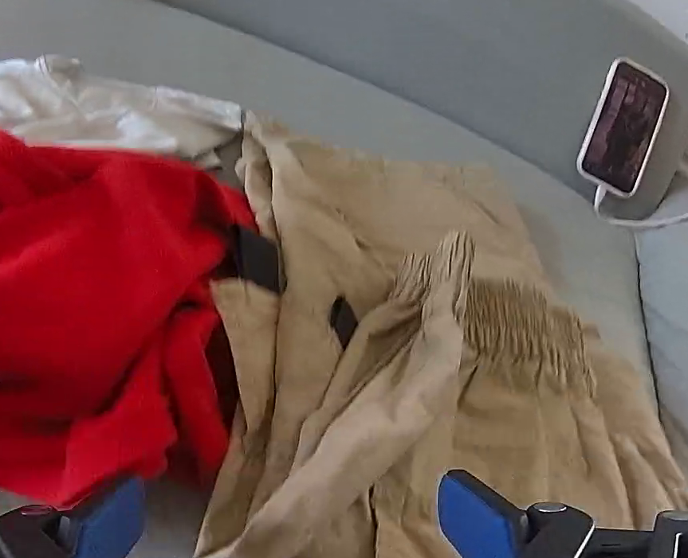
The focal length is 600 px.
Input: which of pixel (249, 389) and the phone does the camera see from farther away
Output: phone
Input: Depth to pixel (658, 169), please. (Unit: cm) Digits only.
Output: 66.6
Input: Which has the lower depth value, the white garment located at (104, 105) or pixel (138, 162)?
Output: pixel (138, 162)
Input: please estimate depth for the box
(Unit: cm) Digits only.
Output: not in the image
